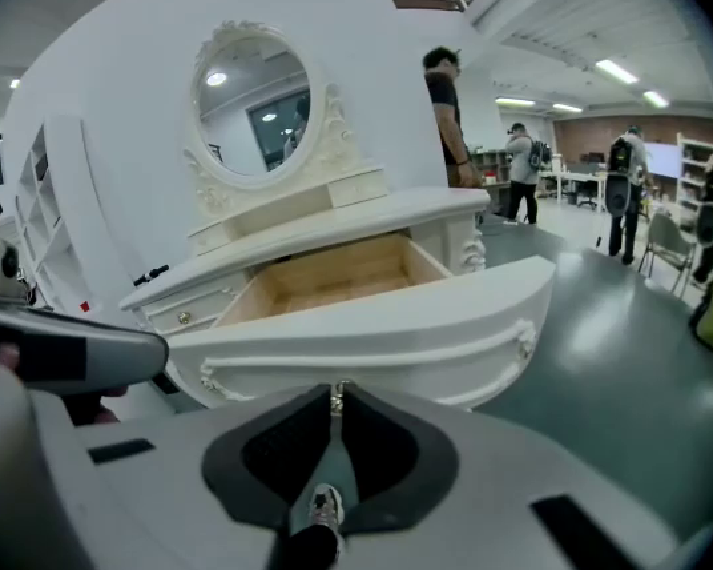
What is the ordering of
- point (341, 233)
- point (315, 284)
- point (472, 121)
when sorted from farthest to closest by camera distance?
point (472, 121) > point (315, 284) > point (341, 233)

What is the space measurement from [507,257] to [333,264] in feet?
6.821

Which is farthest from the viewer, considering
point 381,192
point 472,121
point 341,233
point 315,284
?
point 472,121

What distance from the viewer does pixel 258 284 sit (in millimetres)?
375

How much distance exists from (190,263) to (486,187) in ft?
13.113

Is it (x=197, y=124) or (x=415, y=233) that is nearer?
(x=415, y=233)

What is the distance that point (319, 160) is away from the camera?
606mm

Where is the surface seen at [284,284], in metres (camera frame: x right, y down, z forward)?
(-0.165, -0.001, 0.438)

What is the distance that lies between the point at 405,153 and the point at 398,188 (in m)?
0.130

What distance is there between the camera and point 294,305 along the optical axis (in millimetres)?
398

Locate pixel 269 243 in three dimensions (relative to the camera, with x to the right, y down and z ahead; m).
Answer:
(-0.154, -0.075, 0.332)

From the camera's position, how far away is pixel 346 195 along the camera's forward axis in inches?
22.07

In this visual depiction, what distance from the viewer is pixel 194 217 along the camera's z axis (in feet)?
2.116

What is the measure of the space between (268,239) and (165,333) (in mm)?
393

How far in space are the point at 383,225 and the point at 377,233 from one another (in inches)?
0.67

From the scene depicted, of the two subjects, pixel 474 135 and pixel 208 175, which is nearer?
pixel 208 175

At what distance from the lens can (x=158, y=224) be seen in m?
0.625

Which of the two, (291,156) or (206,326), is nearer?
(206,326)

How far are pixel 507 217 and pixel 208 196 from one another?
12.190ft

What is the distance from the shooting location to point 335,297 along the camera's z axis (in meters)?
0.393

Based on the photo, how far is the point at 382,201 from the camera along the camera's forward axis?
0.460 meters

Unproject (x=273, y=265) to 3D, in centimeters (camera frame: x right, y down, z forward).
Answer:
(-18.3, -4.3, 41.6)

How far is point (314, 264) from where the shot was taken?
0.419 m
